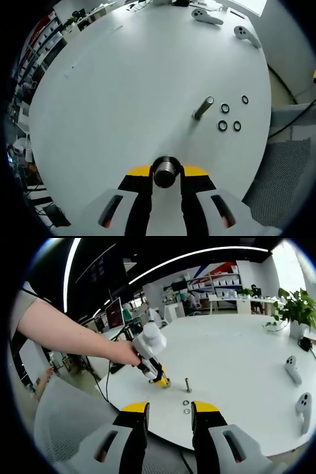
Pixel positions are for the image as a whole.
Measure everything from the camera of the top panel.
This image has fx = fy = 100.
Operator: Could you estimate how far the short metal cylinder at pixel (165,167) is from the camera in mm?
Robot: 97 millimetres
Operator: Could you figure out which of pixel (135,68) and pixel (141,150) is farther away?
Robot: pixel (135,68)
Operator: Figure out whether pixel (207,154) or pixel (173,103) is nearer the camera.
Robot: pixel (207,154)
Operator: I'd like to know which is nearer the camera: pixel (149,116) or pixel (199,42).
Robot: pixel (149,116)
Operator: depth of the table at pixel (123,98)
(in mm)
Robot: 176 millimetres
Operator: Would you say pixel (201,69) sits under 100 millimetres away from the camera? Return a boolean.
Robot: false
Operator: how far apart pixel (173,103) and the table at pixel (123,98)
(in mm)
Robot: 90 millimetres
